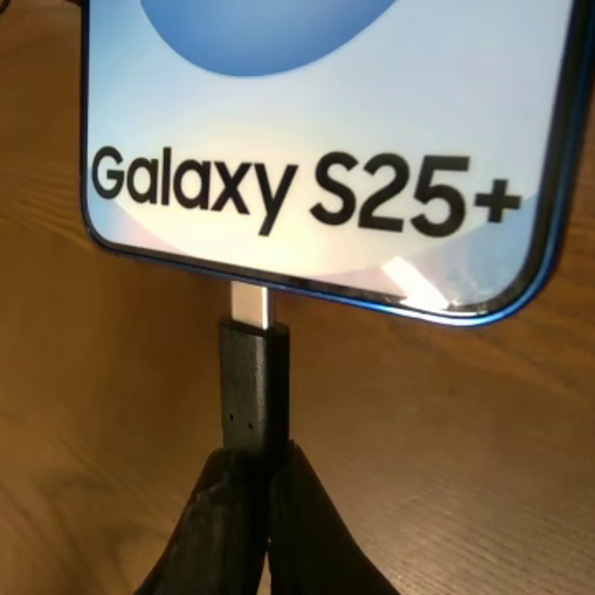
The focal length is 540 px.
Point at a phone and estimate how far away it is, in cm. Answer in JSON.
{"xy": [333, 141], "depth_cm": 7.2}
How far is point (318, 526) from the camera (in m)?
0.07
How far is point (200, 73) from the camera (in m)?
0.08
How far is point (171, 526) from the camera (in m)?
0.39
